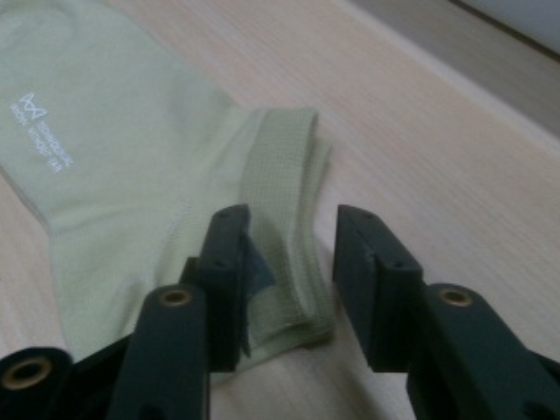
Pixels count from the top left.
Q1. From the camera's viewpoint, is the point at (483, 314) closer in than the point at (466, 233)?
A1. Yes

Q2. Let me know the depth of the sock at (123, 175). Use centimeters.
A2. It's about 13.4 centimetres away.

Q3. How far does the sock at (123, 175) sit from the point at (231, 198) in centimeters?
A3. roughly 4.8 centimetres

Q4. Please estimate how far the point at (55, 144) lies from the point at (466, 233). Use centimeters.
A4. Somewhere around 15.0 centimetres.

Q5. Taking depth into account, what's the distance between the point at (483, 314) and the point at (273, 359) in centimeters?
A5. Around 5.5 centimetres, point to point.

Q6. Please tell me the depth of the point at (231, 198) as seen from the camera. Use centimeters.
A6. Around 11.2 centimetres.

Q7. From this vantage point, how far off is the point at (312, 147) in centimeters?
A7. The depth is 12.9 centimetres.

